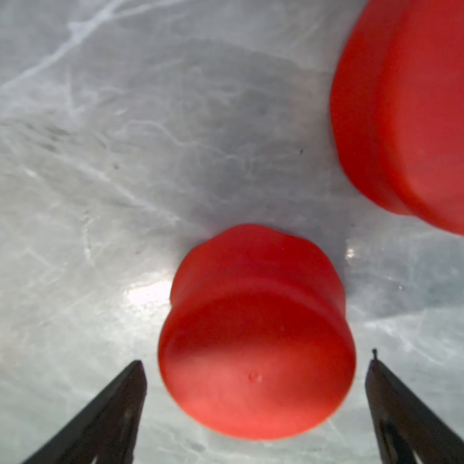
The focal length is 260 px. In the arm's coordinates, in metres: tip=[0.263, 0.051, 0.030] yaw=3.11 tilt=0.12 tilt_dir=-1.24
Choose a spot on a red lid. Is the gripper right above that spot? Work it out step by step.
Red lid: pixel (257, 358)
Spot straight below the gripper: (257, 374)
Gap right in the picture ~ 0.000 m
Gap up in the picture ~ 0.015 m
Picture right, in the arm's axes = (cos(yaw), sin(yaw)) = (cos(3.11), sin(3.11)) = (-1.000, 0.032)
Picture up, in the arm's axes = (-sin(yaw), cos(yaw)) = (-0.032, -1.000)
Move = gap right * picture right + gap up * picture up = 0.000 * (-1.000, 0.032) + 0.015 * (-0.032, -1.000) = (0.000, -0.015) m
New position = tip + move = (0.263, 0.051) + (0.000, -0.015) = (0.263, 0.036) m
Length of the move = sqrt(0.000**2 + (-0.015)**2) = 0.015 m
Lined up (within 0.02 m)? 0.015 < 0.02, so yes
